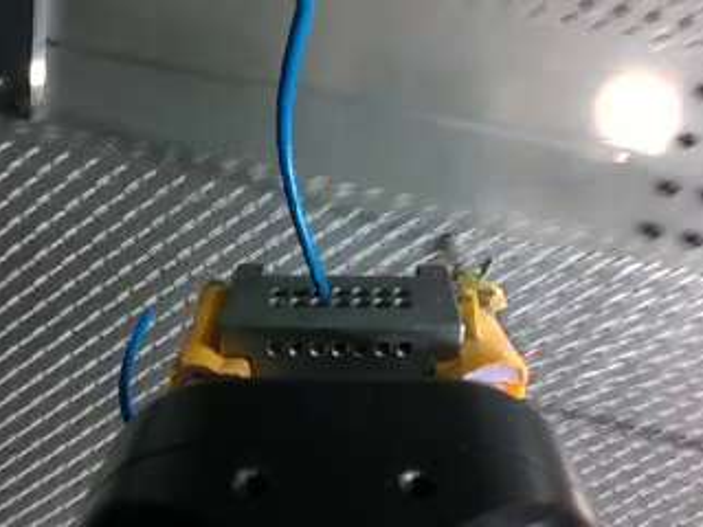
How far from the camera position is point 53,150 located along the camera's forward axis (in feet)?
1.452

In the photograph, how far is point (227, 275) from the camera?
470 millimetres

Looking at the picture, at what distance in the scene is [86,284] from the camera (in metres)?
0.475

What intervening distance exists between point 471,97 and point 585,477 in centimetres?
30.8

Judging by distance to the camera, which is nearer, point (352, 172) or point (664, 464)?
point (352, 172)

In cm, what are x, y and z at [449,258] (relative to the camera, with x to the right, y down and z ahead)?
(6.8, -0.4, 45.8)

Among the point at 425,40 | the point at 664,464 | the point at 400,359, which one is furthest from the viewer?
the point at 664,464

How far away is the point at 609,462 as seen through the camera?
1.679ft

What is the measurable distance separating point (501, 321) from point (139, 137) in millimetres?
282

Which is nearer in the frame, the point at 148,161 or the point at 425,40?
the point at 425,40

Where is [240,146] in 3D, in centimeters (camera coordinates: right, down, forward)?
(-7.4, -7.8, 43.7)

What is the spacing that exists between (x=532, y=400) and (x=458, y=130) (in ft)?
0.693

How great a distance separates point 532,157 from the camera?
1.419ft

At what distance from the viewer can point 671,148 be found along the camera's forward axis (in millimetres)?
427

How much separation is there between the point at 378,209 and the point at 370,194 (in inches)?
0.48

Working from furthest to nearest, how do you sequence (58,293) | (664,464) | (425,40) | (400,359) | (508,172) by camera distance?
1. (664,464)
2. (58,293)
3. (508,172)
4. (425,40)
5. (400,359)

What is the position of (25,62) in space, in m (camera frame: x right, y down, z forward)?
(-0.208, -0.128, 0.418)

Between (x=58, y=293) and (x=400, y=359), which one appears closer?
(x=400, y=359)

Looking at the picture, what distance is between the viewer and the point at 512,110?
1.386 feet

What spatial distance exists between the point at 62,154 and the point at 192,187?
89 mm

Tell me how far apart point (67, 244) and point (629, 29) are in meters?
0.396

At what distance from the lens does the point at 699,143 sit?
42.5cm

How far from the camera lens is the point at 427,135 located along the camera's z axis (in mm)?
430
